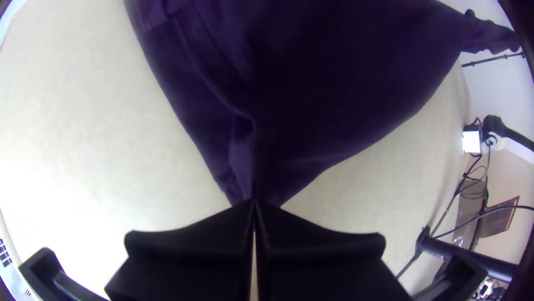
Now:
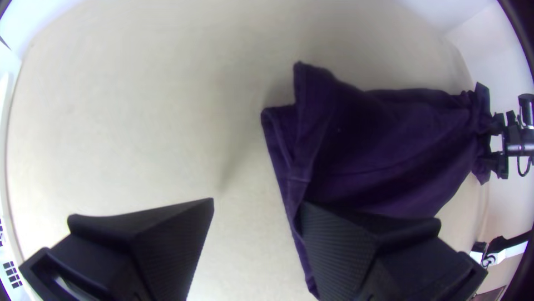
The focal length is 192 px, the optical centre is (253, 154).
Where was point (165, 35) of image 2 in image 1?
out of view
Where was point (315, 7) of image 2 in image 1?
out of view
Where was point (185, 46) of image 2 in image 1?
out of view
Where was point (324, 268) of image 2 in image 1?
on the gripper
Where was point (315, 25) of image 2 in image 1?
out of view
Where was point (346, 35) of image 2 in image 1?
out of view
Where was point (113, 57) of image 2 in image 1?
out of view
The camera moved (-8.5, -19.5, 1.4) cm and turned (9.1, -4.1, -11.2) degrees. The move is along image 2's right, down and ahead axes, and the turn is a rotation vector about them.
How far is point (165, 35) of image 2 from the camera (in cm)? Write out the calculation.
Match in image 1: out of view, so can't triangulate
Depth by eye ≈ 13.1 cm
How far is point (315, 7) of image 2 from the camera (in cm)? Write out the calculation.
Match in image 1: out of view, so can't triangulate
Depth by eye ≈ 16.1 cm
